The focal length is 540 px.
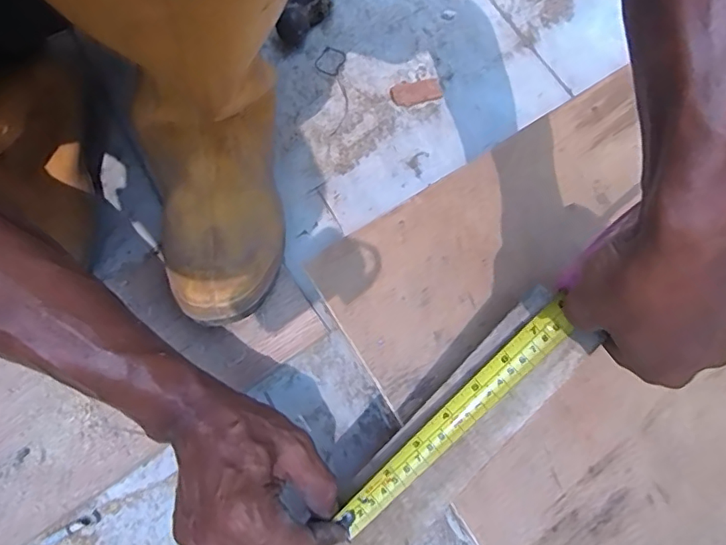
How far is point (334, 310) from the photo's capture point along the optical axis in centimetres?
41.5

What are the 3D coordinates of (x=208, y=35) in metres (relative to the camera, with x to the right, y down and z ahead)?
(-0.074, -0.113, 0.255)

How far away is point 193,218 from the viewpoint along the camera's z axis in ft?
1.41

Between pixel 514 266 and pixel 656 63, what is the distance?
209mm

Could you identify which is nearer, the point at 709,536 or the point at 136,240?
the point at 709,536

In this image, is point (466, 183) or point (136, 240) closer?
point (466, 183)

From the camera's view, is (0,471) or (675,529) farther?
(0,471)

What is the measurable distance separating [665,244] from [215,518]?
254 millimetres

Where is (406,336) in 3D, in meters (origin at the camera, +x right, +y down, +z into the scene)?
(0.032, 0.048, 0.406)

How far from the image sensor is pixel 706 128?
0.685 feet

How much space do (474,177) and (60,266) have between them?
1.002 ft

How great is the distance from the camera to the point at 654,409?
0.38 meters

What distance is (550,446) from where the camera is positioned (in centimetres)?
38.1

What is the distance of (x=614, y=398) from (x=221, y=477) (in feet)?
0.88

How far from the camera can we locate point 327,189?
1.694 feet

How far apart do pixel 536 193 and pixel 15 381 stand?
466 mm

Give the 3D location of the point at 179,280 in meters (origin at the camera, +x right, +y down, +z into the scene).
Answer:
(-0.143, 0.006, 0.420)

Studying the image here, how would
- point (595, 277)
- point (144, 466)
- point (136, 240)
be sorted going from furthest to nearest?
point (136, 240), point (144, 466), point (595, 277)

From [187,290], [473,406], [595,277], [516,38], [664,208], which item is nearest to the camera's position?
[664,208]

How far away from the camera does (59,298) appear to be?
302 millimetres

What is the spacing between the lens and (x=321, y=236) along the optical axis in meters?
0.50

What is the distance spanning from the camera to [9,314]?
0.29m

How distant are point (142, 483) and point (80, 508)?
52mm
